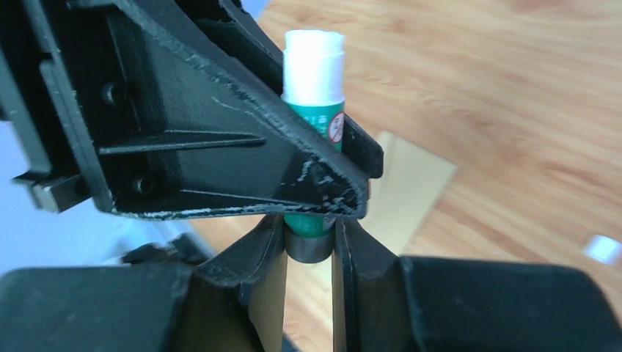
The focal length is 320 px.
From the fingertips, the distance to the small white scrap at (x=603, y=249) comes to 318 millimetres.
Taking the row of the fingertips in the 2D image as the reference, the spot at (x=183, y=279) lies below it.
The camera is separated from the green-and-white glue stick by 84 millimetres.
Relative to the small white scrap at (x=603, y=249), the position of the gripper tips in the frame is higher.
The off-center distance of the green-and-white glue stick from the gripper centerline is 8 millimetres to the right.
